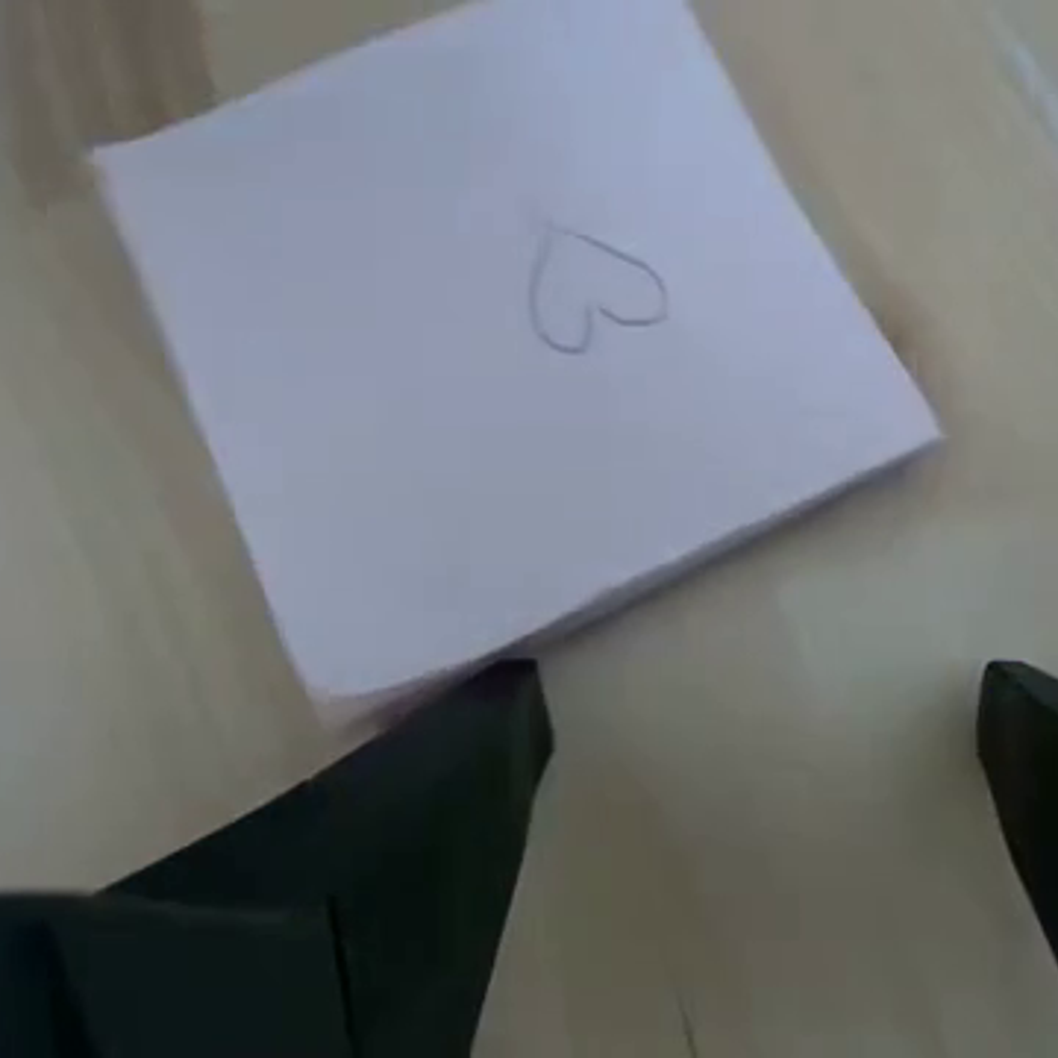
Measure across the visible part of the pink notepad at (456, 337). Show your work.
Actual size ≈ 7.3 cm
Edges: (206, 438), (793, 203)
Apparent size = √((793 - 206)² + (438 - 203)²) = 632 px
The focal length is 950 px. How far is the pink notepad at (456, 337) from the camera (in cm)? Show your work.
Depth = focal length × actual size / apparent size = 950 × 7.3 / 632 = 11.0 cm
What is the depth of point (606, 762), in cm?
10.7
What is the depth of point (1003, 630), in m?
0.112
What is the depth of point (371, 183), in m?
0.112
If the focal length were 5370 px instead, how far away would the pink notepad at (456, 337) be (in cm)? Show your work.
Depth = focal length × actual size / apparent size = 5370 × 7.3 / 632 = 62.0 cm
